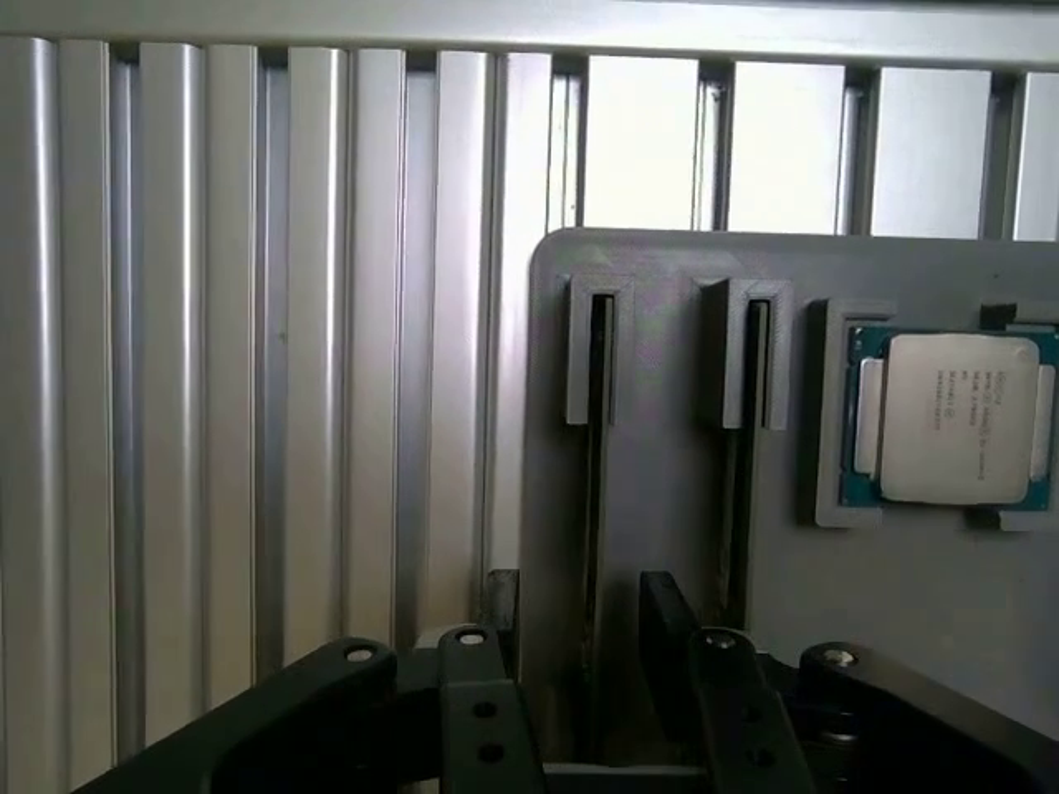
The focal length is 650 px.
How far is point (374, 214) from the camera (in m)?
0.179
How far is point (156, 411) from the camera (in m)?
0.181
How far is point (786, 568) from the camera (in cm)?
17.6
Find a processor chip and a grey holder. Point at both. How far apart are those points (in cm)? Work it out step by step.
Processor chip: pixel (953, 414), depth ~ 16.0 cm
Grey holder: pixel (661, 414), depth ~ 17.4 cm
Gap in the image plane ~ 7.0 cm
Depth gap = 17.4 - 16.0 = 1.4 cm
Distance = sqrt(gap in the image plane**2 + depth gap**2) = sqrt(7.0**2 + 1.4**2) = 7.1 cm
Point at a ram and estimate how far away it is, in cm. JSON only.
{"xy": [594, 495], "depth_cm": 17.2}
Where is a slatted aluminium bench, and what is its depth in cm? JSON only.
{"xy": [249, 414], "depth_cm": 18.2}
